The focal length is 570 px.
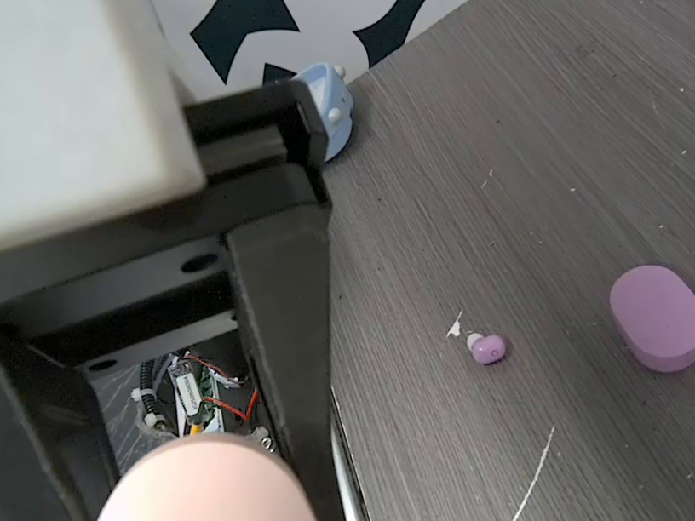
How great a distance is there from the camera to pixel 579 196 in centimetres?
40.8

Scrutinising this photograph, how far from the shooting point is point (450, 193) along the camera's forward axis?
470 mm

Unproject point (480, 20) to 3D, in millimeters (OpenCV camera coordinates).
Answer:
(129, -210, 579)

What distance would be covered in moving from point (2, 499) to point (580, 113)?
1.469ft

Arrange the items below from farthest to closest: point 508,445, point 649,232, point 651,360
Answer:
point 649,232 > point 508,445 > point 651,360

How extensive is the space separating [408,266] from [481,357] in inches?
4.24

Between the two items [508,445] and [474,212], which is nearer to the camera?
[508,445]

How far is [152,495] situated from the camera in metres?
0.101

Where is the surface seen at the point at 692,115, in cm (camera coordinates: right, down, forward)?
(24.1, -9.2, 40.2)

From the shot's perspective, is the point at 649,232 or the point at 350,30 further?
the point at 350,30

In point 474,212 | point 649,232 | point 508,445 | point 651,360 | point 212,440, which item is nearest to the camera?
point 212,440

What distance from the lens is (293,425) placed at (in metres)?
0.118

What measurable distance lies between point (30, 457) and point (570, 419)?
0.293 metres

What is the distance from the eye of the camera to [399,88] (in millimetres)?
580

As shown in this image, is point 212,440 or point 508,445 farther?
point 508,445

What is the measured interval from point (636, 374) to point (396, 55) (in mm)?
404

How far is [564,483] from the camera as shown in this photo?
0.302 metres

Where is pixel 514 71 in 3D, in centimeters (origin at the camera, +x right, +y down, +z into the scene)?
(14.5, -14.9, 51.6)

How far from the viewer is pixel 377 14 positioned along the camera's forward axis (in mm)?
667

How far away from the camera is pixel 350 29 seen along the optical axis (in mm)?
669

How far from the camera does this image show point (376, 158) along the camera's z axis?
0.539 metres

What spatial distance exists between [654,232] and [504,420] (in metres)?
0.151

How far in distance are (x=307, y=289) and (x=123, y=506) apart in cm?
5.0
